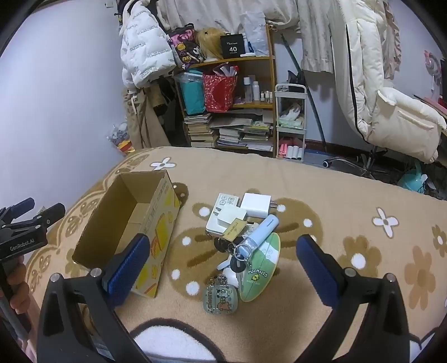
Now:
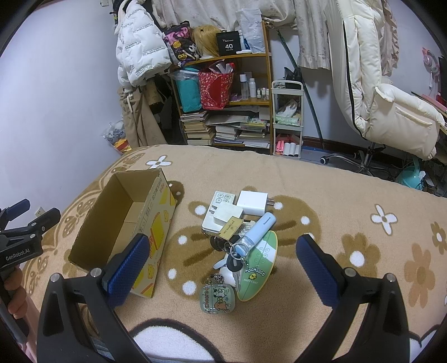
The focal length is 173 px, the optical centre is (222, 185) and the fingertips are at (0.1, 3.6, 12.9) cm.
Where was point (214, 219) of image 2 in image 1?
[218, 221]
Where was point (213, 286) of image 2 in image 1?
[216, 286]
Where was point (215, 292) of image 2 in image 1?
[218, 293]
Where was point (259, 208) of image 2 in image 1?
[263, 210]
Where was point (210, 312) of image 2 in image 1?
[213, 312]
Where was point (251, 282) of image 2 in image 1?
[253, 283]
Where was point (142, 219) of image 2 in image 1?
[147, 220]
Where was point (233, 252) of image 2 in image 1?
[237, 253]
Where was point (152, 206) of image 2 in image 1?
[157, 207]
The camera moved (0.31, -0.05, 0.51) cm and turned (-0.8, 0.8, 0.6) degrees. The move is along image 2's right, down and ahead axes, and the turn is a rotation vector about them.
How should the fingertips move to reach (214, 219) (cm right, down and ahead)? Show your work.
Same point in image 1: (218, 221)
Lens distortion: small
With the camera's turn undone = (218, 221) rotated by (0.8, -0.8, -0.6) degrees = (216, 219)
Parallax in x = 216 - 214 = 2 px, too small to triangulate
Depth ≈ 34.6 cm
Right of the camera = (x - centre x) * depth / focal length = (214 - 222) * 34.6 / 173 = -1.6 cm
Down from the camera = (y - centre y) * depth / focal length = (219 - 185) * 34.6 / 173 = 6.8 cm
Offset = (right, down, depth) - fingertips = (-1.6, 6.8, 34.6) - (0.1, 3.6, 12.9) = (-1.7, 3.2, 21.7) cm
Would the fingertips close on that exact spot? no
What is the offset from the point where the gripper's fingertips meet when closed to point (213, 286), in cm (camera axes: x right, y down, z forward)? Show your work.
Same point in image 1: (216, 286)
Lens distortion: too large to triangulate
Depth ≈ 24.3 cm
Right of the camera ≈ -1.5 cm
Down from the camera ≈ 16.1 cm
Offset = (right, down, depth) - fingertips = (-1.5, 16.1, 24.3) - (0.1, 3.6, 12.9) = (-1.6, 12.5, 11.4) cm
Would the fingertips close on that exact spot? no
